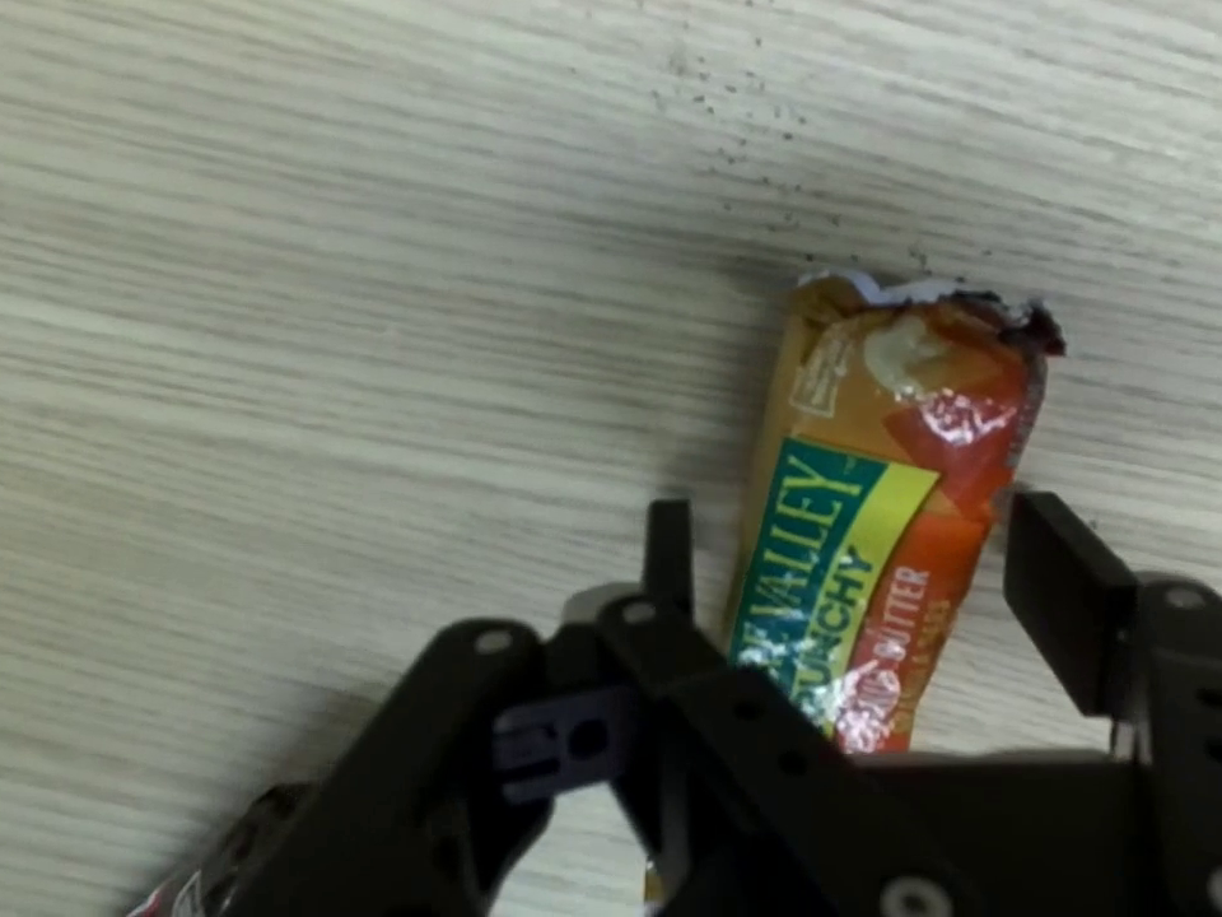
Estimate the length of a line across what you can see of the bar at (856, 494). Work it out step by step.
Actual size ≈ 3.9 cm
Endpoints: (754, 455), (983, 543)
Size in pixels = √((983 − 754)² + (543 − 455)²) = 245 px
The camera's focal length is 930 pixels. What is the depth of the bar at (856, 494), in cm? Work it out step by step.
Distance = focal length × actual size / size in pixels = 930 × 3.9 / 245 = 14.8 cm
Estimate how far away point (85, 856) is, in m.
0.207
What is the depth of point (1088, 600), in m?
0.134
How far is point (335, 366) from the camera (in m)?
0.172
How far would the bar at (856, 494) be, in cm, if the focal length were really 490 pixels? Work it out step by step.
Distance = focal length × actual size / size in pixels = 490 × 3.9 / 245 = 7.8 cm
